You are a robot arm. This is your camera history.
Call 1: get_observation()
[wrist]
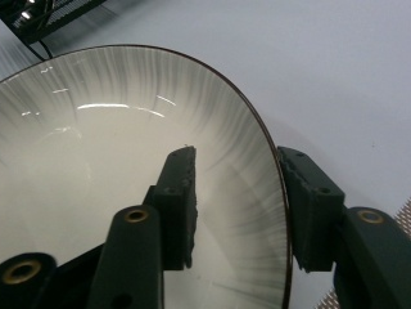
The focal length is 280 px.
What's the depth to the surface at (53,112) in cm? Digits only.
16.9

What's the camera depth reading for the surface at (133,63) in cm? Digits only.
15.4

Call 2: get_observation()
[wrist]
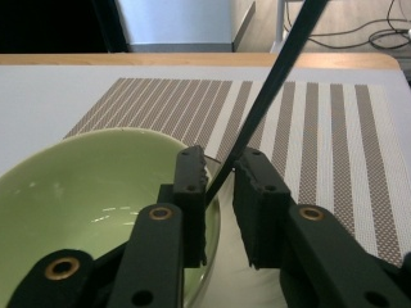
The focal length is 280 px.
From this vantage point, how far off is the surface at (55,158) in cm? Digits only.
15.4

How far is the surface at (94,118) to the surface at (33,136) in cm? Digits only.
6.6

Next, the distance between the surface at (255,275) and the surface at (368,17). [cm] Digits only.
229.5

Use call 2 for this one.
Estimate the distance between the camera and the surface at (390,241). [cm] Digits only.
16.9

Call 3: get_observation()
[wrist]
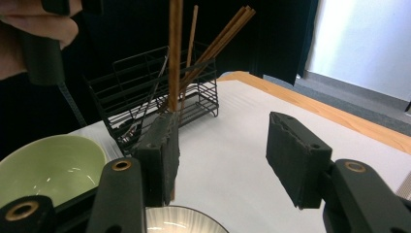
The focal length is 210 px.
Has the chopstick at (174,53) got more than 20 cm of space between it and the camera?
No.

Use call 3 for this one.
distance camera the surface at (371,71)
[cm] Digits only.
146.7

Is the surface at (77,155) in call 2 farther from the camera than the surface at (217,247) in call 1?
Yes.

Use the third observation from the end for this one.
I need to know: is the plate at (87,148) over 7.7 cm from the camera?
Yes.

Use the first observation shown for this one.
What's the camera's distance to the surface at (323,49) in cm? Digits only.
20.3

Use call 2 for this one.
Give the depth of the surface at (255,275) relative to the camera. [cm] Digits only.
16.1

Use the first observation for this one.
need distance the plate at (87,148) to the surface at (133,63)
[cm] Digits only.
5.6

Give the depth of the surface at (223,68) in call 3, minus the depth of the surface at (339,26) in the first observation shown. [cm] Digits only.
131.5

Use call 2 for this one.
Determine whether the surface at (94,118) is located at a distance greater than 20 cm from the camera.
Yes.

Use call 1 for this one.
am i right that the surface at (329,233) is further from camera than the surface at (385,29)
No.

